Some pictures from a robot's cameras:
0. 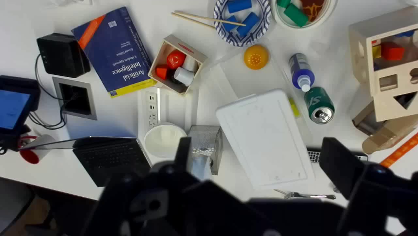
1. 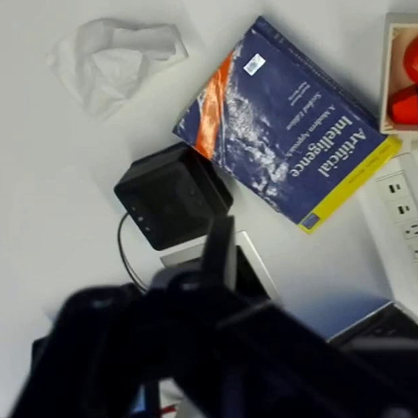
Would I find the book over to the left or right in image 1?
Right

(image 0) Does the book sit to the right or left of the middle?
Left

